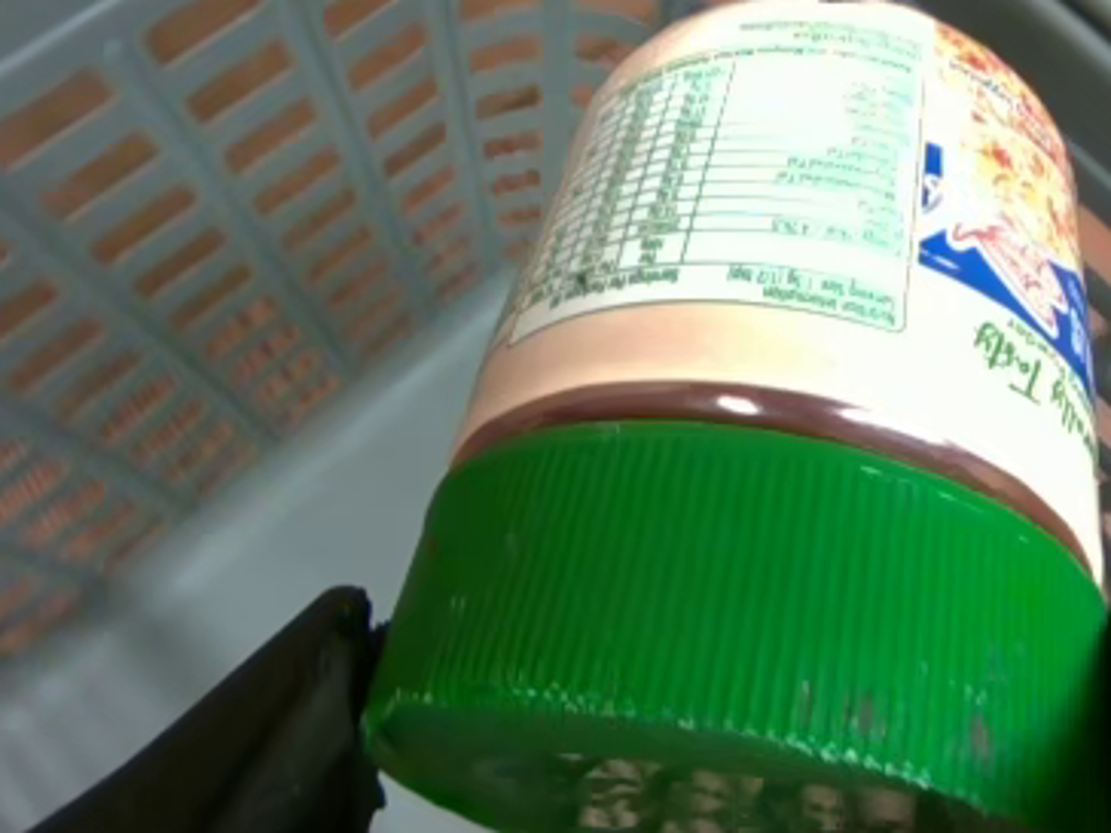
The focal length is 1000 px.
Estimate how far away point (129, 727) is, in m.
0.35
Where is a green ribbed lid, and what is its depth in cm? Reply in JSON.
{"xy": [721, 605], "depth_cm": 7.3}
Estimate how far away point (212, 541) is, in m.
0.36
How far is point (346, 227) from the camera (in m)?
0.30
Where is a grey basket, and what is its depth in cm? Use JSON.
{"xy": [123, 227], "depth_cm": 23.2}
